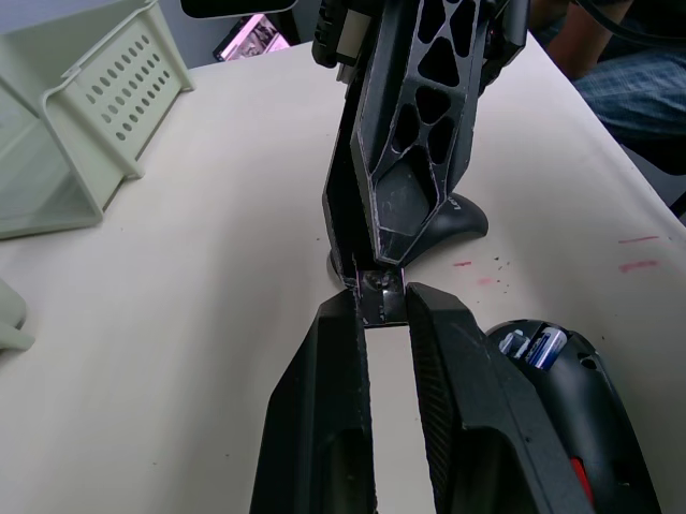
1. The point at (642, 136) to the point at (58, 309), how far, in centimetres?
Roughly 102.1 cm
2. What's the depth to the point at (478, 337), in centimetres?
Roughly 7.2 cm
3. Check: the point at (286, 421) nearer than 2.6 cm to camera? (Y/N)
N
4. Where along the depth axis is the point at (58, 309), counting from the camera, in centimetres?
Roughly 35.0 cm
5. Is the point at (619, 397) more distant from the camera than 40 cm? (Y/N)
N
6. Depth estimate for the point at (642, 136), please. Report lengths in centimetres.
Roughly 84.0 cm
